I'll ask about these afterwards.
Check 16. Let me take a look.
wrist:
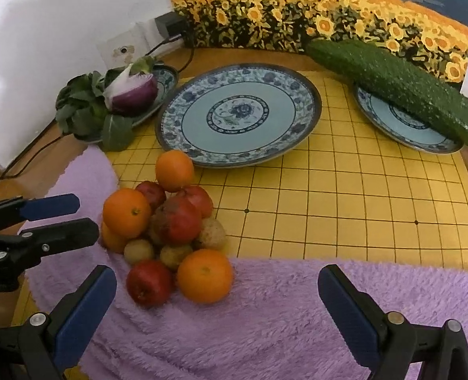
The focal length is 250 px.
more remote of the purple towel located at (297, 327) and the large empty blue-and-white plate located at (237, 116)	The large empty blue-and-white plate.
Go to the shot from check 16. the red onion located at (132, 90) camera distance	249 millimetres.
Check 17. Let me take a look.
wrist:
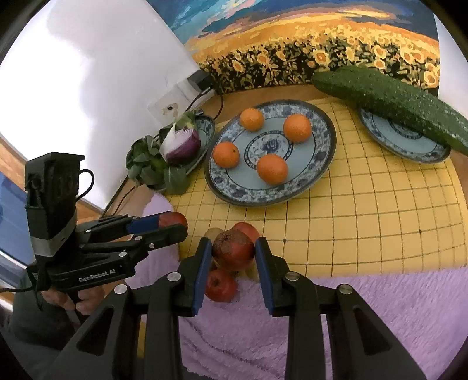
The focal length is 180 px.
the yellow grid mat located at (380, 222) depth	124 millimetres.
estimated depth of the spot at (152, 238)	147 millimetres.
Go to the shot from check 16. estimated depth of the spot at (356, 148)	209 millimetres.
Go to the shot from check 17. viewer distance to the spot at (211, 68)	336 millimetres.
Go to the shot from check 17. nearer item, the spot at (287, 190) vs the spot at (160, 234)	The spot at (160, 234).
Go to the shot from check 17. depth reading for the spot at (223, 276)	149 millimetres.
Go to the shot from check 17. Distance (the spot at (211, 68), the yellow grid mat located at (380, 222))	428 millimetres.
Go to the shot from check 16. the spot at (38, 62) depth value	292 millimetres.
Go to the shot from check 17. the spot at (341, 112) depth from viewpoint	203 millimetres.
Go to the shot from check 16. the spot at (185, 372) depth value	115 millimetres.
